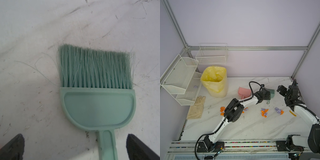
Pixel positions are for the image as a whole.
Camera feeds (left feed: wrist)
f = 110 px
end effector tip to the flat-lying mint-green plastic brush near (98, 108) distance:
0.07 m
